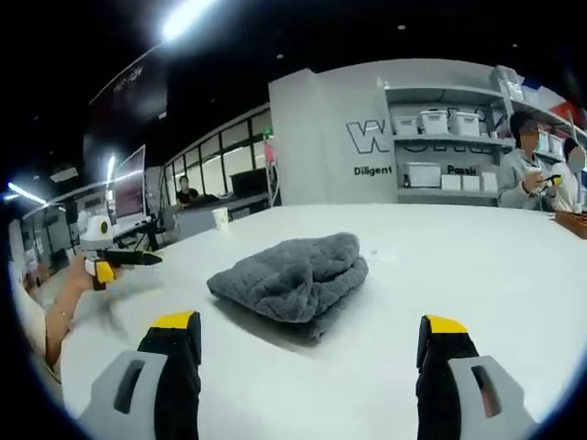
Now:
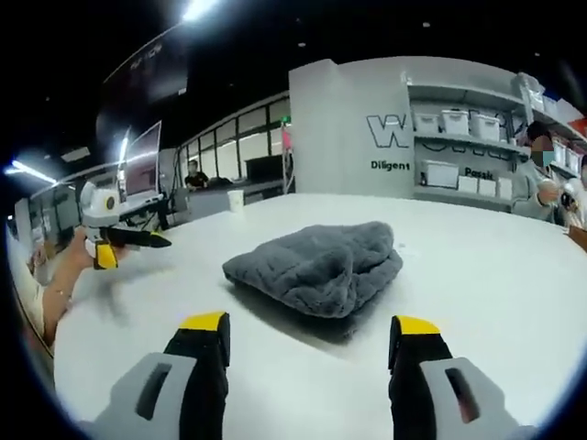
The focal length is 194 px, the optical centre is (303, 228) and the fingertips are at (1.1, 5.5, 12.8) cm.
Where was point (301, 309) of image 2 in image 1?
[271, 316]
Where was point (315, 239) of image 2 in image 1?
[287, 253]
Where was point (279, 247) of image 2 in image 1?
[255, 262]
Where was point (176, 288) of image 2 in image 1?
[167, 304]
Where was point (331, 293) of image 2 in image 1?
[292, 301]
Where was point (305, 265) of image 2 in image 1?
[273, 277]
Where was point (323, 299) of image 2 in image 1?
[287, 306]
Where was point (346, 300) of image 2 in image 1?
[305, 306]
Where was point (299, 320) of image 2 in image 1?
[276, 326]
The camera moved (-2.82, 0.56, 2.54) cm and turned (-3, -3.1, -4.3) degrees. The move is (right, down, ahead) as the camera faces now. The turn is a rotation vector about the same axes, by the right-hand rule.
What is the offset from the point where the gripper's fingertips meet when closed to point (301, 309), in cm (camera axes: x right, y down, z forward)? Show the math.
Same point in image 1: (271, 316)
Lens distortion: too large to triangulate
Depth by eye ≈ 16.6 cm
Right of the camera ≈ -0.2 cm
Down from the camera ≈ 7.4 cm
Offset = (right, down, depth) - fingertips = (-0.2, 7.4, 16.6) - (1.1, 5.5, 12.8) = (-1.3, 1.9, 3.8) cm
Between the fingers? no
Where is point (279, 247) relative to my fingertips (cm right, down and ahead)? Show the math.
Same point in image 1: (255, 262)
Lens distortion: too large to triangulate
Depth by eye ≈ 25.4 cm
Right of the camera = (x - centre x) * depth / focal length = (279 - 303) * 25.4 / 194 = -3.1 cm
Down from the camera = (y - centre y) * depth / focal length = (247 - 228) * 25.4 / 194 = 2.5 cm
Offset = (right, down, depth) - fingertips = (-3.1, 2.5, 25.4) - (1.1, 5.5, 12.8) = (-4.2, -3.0, 12.6) cm
Between the fingers? no
